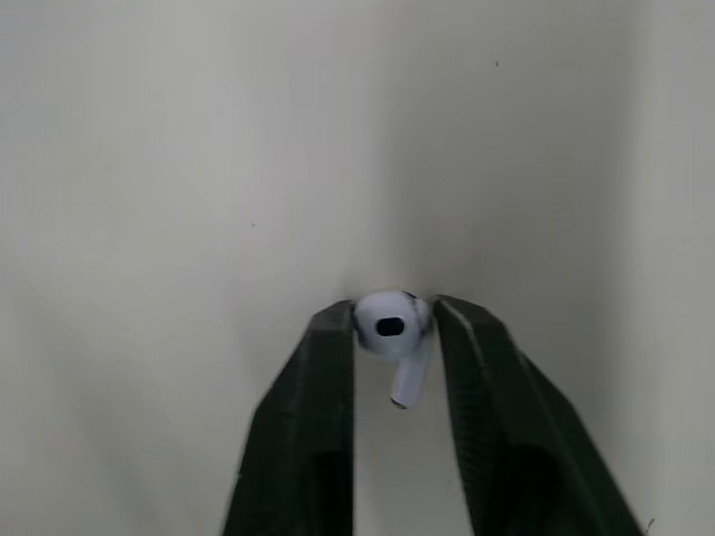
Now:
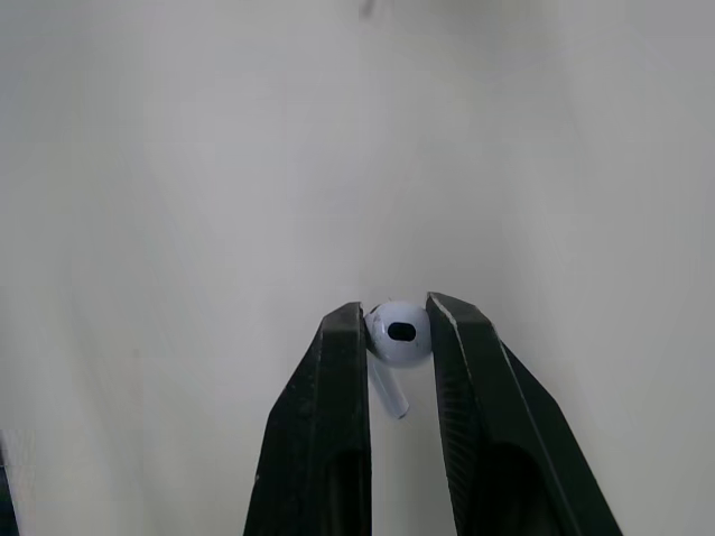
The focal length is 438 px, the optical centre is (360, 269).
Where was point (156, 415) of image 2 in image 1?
[61, 196]
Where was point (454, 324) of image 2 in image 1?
on the gripper
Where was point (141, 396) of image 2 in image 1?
[30, 160]
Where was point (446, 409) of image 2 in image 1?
on the gripper
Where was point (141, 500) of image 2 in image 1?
[56, 326]
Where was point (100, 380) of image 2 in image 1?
out of view
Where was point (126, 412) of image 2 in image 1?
[7, 186]
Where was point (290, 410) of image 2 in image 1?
on the gripper
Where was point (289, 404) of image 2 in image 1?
on the gripper
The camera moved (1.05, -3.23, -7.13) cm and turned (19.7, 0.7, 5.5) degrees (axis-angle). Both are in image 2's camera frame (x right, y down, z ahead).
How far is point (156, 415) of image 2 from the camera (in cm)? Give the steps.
Match in image 1: (61, 196)
Lens distortion: small
With the camera's turn undone = (61, 196) rotated by (-19.7, -0.7, -5.5) degrees = (51, 378)
Parallax in x = 51 - 156 = -105 px
Pixels from centre = 51 - 360 = -309 px
Depth = (focal length * move right - pixels from centre * move ahead) / parallax = (438 * 1.05 - (-309) * (-7.13)) / (-105) = (459.9 - 2203.17) / (-105) = -1743.27 / (-105) = 16.6 cm
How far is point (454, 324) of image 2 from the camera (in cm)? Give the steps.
Match in image 1: it moves with the camera, so can't triangulate
Depth ≈ 7.9 cm
